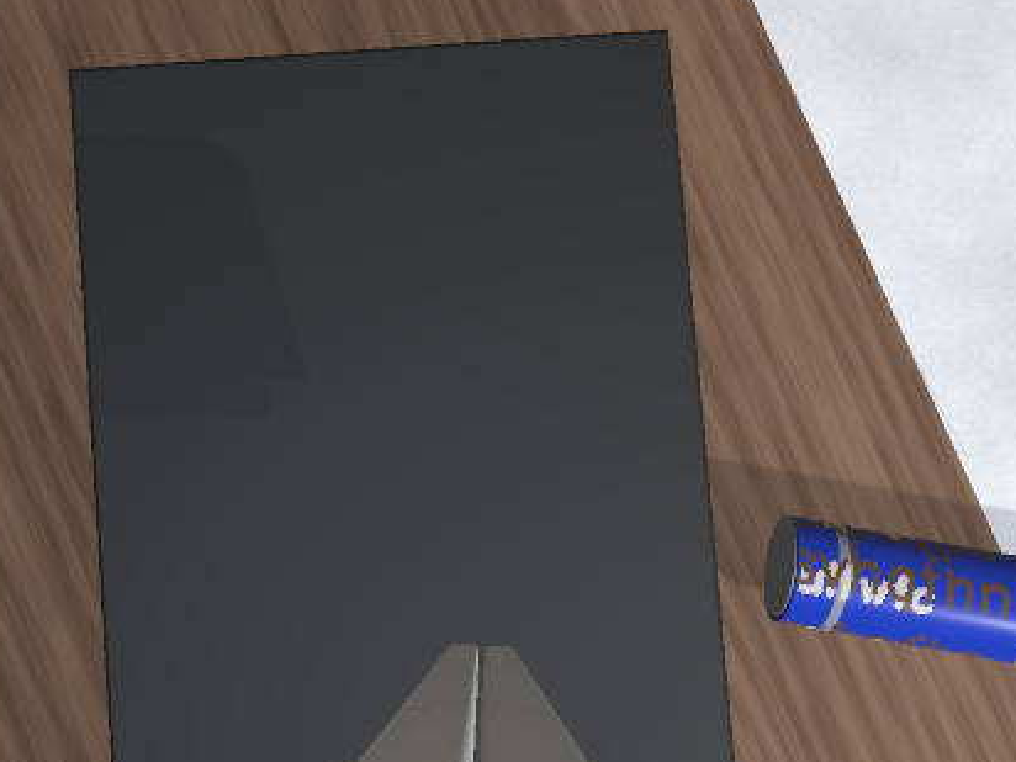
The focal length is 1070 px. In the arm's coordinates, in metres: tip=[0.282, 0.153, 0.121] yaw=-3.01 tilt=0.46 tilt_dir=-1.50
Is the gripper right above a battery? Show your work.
Battery: at (967, 600)
Going straight down, the gripper lands at: (479, 597)
Error right in the image: about 0.080 m
Error up in the image: about -0.002 m
Image right, in the arm's axes = (cos(yaw), sin(yaw)) = (cos(-3.01), sin(-3.01)) = (-0.991, -0.131)
Image up, in the arm's axes = (-sin(yaw), cos(yaw)) = (0.131, -0.991)
Move = error right * image right + error up * image up = 0.080 * (-0.991, -0.131) + (-0.002) * (0.131, -0.991) = (-0.080, -0.008) m
Goal = tip + move = (0.282, 0.153) + (-0.080, -0.008) = (0.202, 0.145) m
Length of the move = sqrt((-0.080)^2 + (-0.008)^2) = 0.080 m
Lined up (within 0.02 m)? 0.080 >= 0.02, so no
